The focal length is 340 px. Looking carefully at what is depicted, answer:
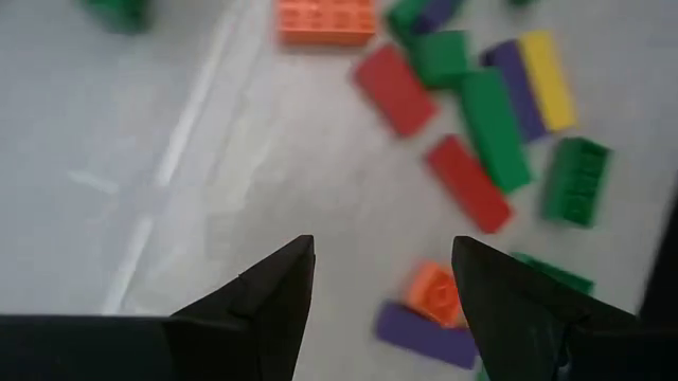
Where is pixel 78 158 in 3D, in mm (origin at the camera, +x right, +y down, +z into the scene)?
(-159, -22, 205)

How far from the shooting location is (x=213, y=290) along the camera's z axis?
22.0 centimetres

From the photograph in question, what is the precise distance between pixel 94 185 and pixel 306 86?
14.7 cm

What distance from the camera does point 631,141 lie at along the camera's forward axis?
11.64 inches

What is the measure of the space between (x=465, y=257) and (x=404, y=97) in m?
0.163

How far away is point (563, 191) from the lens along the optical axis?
25.3 cm

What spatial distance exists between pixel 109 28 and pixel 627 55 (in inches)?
15.82

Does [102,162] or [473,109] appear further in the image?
[473,109]

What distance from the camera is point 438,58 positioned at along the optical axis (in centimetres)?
22.5

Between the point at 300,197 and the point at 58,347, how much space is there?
0.646 feet

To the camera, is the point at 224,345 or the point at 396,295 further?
the point at 396,295

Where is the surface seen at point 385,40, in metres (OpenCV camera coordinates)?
(0.031, -0.110, 0.246)

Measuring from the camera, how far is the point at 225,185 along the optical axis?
223mm

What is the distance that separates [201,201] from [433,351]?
0.184 m

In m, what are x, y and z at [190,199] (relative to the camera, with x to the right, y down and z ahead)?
(-0.097, 0.003, 0.218)

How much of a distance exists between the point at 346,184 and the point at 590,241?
0.216 meters

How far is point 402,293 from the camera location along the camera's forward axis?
24.7 centimetres

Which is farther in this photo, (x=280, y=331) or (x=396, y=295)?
(x=396, y=295)

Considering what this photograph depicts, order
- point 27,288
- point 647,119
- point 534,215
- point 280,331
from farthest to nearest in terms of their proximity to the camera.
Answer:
1. point 647,119
2. point 534,215
3. point 27,288
4. point 280,331

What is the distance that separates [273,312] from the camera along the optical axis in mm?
71

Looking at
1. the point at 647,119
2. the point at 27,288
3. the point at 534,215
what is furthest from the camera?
the point at 647,119

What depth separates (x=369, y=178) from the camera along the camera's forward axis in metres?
0.243

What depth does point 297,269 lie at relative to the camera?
0.086 metres
